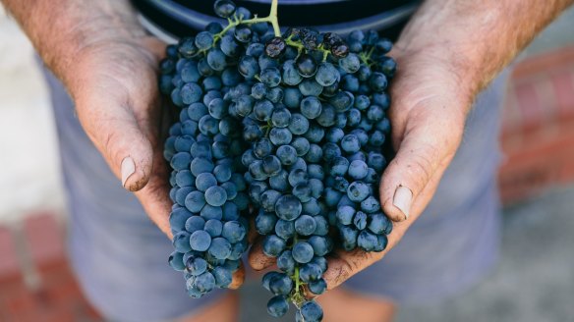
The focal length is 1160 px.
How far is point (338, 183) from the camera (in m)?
0.97
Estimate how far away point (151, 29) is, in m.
1.17
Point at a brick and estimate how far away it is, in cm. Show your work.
Pixel: (44, 240)
Opposite edges: (36, 215), (50, 263)
Size in pixels = √((50 - 36)² + (263 - 215)²) = 50 px
Physical size ≈ 6.8 cm
Distance = focal length × physical size / size in pixels = 1160 × 6.8 / 50 = 157.8 cm
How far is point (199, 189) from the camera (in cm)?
96.9
